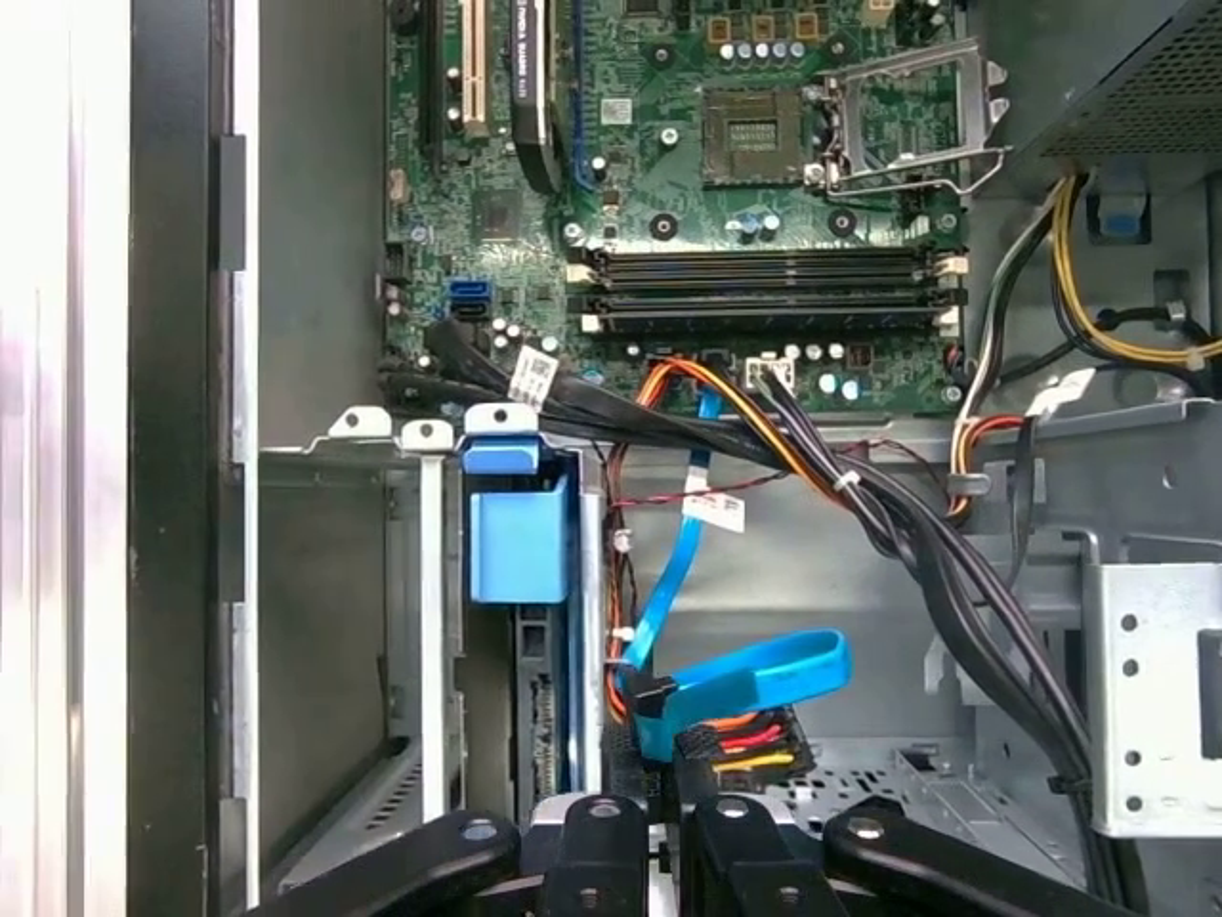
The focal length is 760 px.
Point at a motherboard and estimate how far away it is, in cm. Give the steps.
Location: (621, 190)
Opposite edges: (388, 208), (961, 208)
Size in pixels = 961 - 388 = 573 px
True size ≈ 24.3 cm
Depth = focal length × true size / size in pixels = 760 × 24.3 / 573 = 32.2 cm
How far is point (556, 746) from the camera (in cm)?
18.5
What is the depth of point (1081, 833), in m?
0.193
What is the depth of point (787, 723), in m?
0.185
